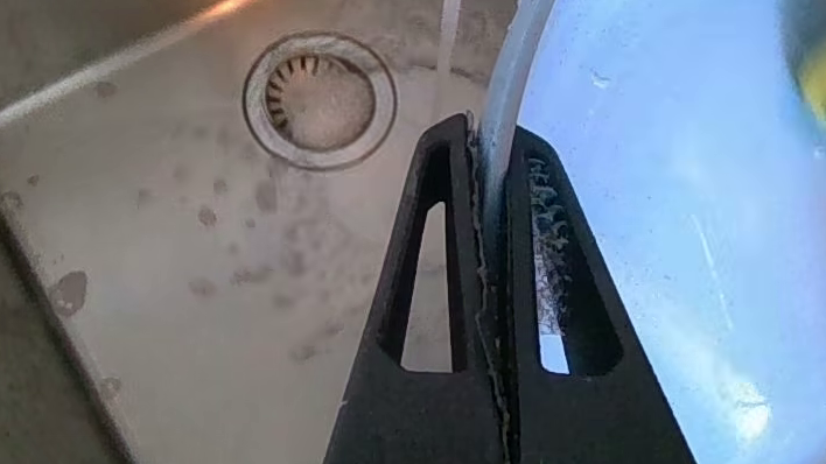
### How broad is the round strainer drain?
Approximately 11.1 centimeters.

### From where this photo was taken, how far away is the round strainer drain?
Approximately 56.9 centimeters.

